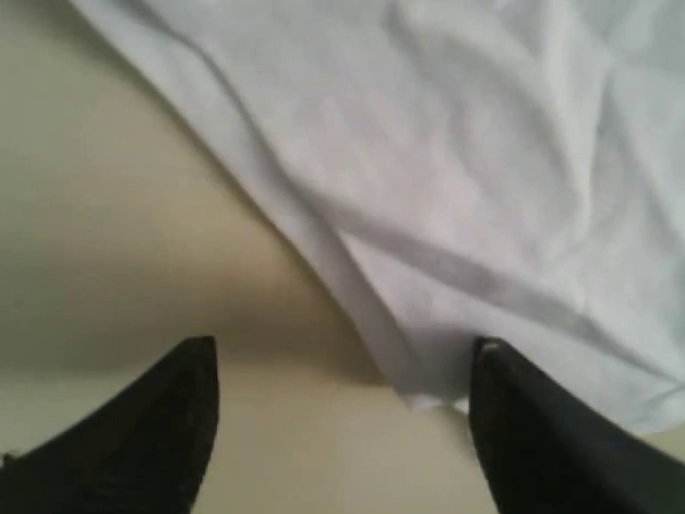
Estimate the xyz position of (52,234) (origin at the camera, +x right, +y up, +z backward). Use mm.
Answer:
(-64, 5, -120)

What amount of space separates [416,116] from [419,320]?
51mm

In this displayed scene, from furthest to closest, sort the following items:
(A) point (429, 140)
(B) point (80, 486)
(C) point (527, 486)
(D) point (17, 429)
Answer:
1. (D) point (17, 429)
2. (A) point (429, 140)
3. (C) point (527, 486)
4. (B) point (80, 486)

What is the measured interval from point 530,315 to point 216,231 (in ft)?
0.27

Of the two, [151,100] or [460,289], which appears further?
[460,289]

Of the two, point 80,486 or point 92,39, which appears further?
point 92,39

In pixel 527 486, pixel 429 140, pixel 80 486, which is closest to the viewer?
pixel 80 486

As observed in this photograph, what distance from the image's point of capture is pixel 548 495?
0.08 meters

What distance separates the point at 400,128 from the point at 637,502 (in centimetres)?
7.7

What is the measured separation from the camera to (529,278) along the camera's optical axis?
0.434 ft

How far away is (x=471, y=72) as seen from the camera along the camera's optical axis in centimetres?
10.7

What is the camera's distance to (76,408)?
0.487 feet

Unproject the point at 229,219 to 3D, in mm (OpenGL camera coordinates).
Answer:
(-26, 8, -121)

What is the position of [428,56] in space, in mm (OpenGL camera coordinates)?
(17, 40, -105)

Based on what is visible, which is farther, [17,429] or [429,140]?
[17,429]

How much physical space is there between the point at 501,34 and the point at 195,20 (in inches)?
2.30

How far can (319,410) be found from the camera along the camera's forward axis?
154 millimetres

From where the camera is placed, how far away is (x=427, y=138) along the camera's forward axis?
0.373ft

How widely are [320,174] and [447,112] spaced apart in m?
0.03

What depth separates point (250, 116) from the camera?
0.356 feet

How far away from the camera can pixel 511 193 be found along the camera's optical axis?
0.399ft

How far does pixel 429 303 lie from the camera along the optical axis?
0.437ft

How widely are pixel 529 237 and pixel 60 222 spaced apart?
107mm
